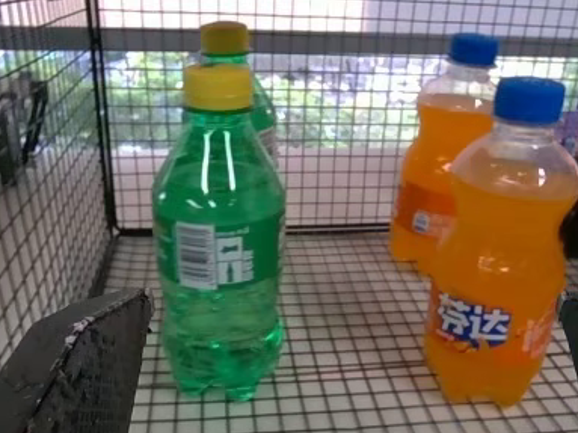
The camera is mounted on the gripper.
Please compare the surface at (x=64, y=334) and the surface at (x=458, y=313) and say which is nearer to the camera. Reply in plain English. The surface at (x=64, y=334) is closest.
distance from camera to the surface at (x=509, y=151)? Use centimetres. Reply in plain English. I'd say 25.8cm.
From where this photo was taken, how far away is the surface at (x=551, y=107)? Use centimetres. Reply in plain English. I'd estimate 24.9cm.
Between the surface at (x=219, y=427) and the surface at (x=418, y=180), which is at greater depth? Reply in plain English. I'd go with the surface at (x=418, y=180).
